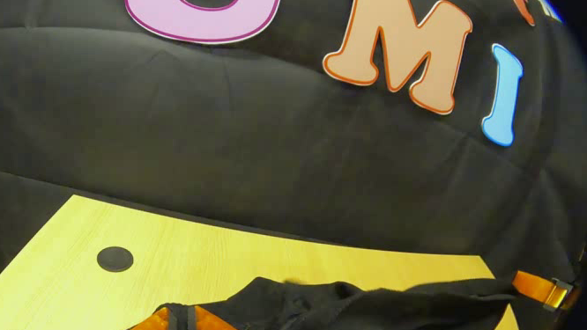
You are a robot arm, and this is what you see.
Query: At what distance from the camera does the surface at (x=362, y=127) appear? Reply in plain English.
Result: Close to 20.2 inches.
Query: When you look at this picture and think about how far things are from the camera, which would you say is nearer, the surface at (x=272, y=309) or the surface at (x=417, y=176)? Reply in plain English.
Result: The surface at (x=272, y=309) is in front.
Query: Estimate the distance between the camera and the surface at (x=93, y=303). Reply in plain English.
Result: Looks like 8.9 inches.
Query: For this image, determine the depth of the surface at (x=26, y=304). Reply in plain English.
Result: 6.6 inches or so.
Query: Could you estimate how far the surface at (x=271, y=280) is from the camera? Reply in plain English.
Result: It's about 14.2 inches away.
